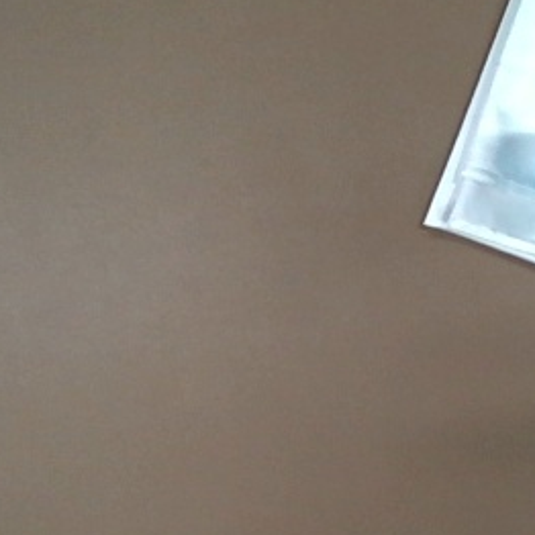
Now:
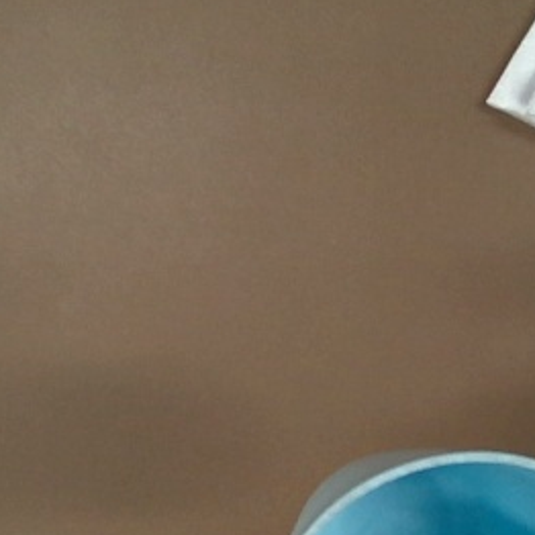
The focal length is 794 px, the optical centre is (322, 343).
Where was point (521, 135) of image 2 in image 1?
[449, 242]
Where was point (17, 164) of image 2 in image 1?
[149, 303]
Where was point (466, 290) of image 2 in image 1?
[432, 335]
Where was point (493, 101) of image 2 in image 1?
[427, 223]
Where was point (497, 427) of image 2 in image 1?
[466, 416]
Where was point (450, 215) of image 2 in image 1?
[414, 293]
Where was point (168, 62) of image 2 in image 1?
[234, 230]
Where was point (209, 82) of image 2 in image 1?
[260, 238]
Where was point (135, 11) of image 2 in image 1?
[211, 204]
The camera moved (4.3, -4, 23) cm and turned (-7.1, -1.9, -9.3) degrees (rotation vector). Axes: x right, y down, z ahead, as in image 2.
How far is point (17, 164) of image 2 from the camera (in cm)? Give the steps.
Same point in image 1: (149, 303)
Lens distortion: small
Corrected for the turn = (149, 303) rotated by (7.1, 1.9, 9.3) degrees = (191, 178)
Parallax in x = 191 - 17 = 174 px
Pixels from centre = 191 - 322 = -131 px
Depth = (focal length × move right - pixels from centre × move ahead) / parallax = (794 × 4.3 - (-131) × 23) / 174 = (3414.2 - (-3013)) / 174 = 6427.2 / 174 = 36.9 cm
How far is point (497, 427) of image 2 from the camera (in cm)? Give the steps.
Same point in image 1: (466, 416)
Lens distortion: small
Corrected for the turn = (466, 416) rotated by (7.1, 1.9, 9.3) degrees = (487, 342)
Parallax in y = 342 - 427 = -85 px
Pixels from centre = 342 - 343 = -1 px
Depth = (focal length × move down - pixels from centre × move ahead) / parallax = (794 × (-4) - (-1) × 23) / (-85) = (-3176 - (-23)) / (-85) = -3153 / (-85) = 37.1 cm
